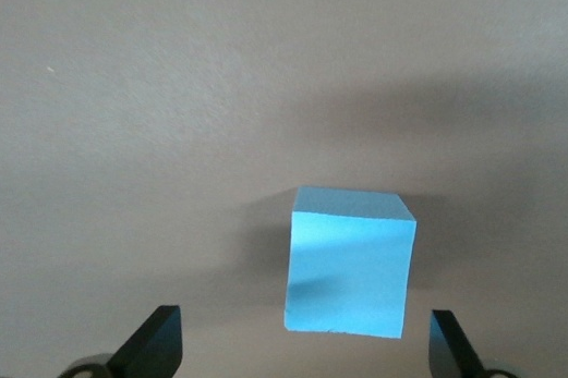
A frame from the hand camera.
(1) Let's figure out how wide the blue block is. No need to be exact.
Solution: 55 mm
(2) At what distance from the camera does the blue block appear? No need to be exact.
Solution: 194 mm
